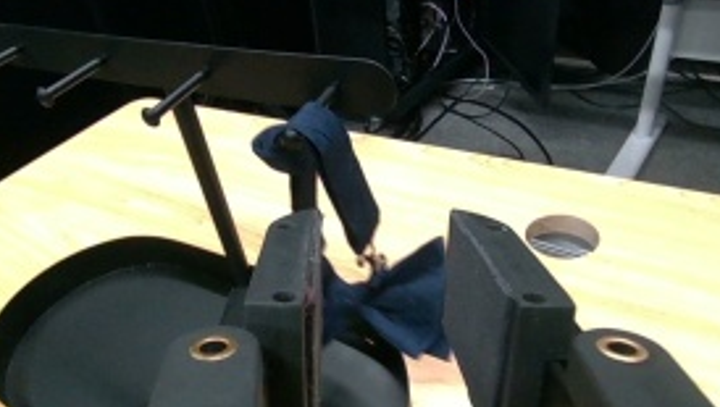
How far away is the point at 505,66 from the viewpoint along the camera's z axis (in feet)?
6.06

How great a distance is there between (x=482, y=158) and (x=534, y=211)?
0.09 metres

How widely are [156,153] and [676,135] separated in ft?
4.96

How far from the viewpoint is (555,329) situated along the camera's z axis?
0.07 meters

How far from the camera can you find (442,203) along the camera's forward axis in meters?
0.46

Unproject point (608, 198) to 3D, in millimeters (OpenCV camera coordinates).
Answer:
(188, -3, 440)

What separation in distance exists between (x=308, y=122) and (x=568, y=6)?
6.388 ft

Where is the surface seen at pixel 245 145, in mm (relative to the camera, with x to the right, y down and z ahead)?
(-117, -59, 587)

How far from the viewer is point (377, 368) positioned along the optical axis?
333 mm

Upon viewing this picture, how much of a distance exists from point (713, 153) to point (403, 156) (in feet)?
4.42

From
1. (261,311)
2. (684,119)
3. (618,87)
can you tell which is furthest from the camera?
(618,87)

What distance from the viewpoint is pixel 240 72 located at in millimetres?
254

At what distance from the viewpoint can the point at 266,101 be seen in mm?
258

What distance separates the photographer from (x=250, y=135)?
602 mm

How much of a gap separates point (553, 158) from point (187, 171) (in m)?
1.27

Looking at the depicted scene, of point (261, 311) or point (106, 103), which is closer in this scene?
point (261, 311)

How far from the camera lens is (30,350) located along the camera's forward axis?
0.38 meters

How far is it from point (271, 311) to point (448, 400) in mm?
266

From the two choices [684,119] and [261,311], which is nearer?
[261,311]

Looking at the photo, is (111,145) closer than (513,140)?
Yes

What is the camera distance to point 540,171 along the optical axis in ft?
1.57

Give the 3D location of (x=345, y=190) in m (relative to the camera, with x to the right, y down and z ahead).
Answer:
(-0.006, -0.005, 0.228)

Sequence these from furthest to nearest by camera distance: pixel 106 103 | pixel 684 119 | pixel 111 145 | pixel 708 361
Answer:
pixel 684 119 → pixel 106 103 → pixel 111 145 → pixel 708 361
